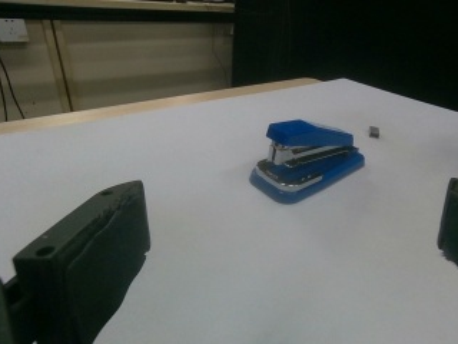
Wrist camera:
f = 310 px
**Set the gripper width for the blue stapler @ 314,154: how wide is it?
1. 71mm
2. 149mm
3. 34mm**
1

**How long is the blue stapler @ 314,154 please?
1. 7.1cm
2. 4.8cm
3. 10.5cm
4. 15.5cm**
3

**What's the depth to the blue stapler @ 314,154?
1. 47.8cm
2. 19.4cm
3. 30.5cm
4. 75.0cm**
3

